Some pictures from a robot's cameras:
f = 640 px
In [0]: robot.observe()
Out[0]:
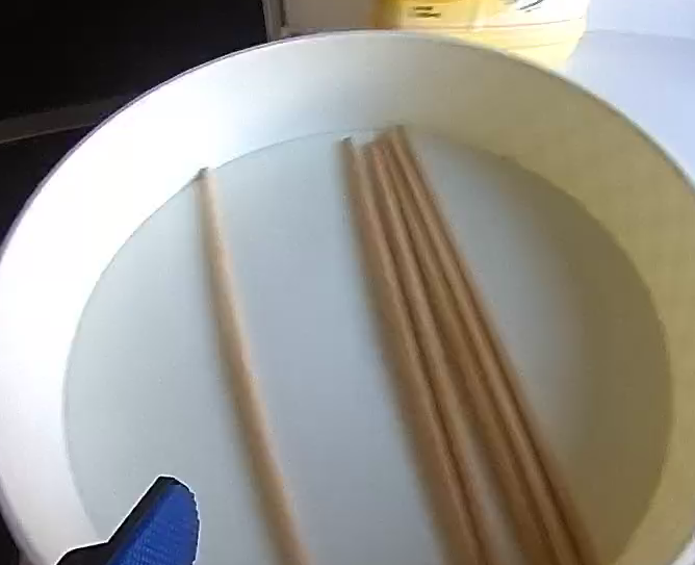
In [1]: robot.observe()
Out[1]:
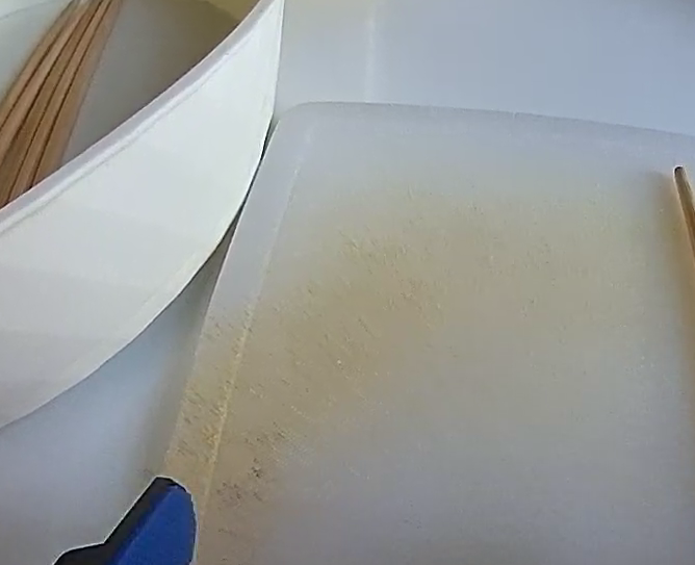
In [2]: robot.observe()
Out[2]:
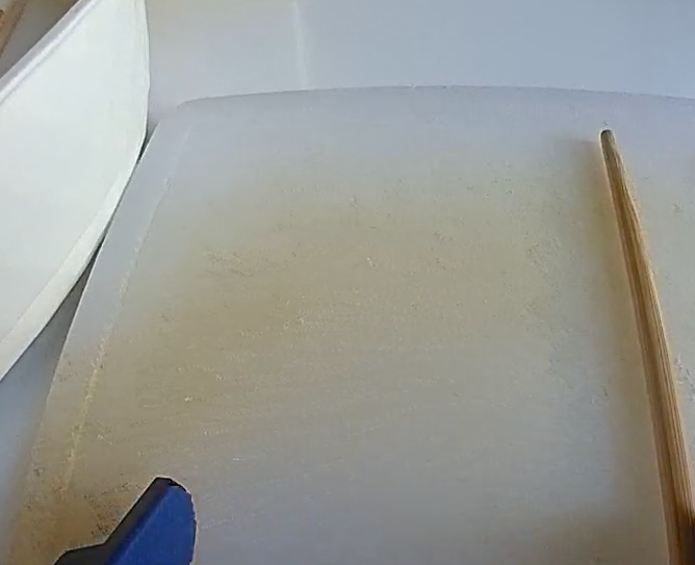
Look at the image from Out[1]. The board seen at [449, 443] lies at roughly 15 cm from the camera.
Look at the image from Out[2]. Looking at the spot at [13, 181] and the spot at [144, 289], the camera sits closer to the spot at [13, 181].
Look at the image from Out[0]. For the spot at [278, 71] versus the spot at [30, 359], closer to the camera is the spot at [30, 359].
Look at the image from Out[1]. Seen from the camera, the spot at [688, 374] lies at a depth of 16 cm.
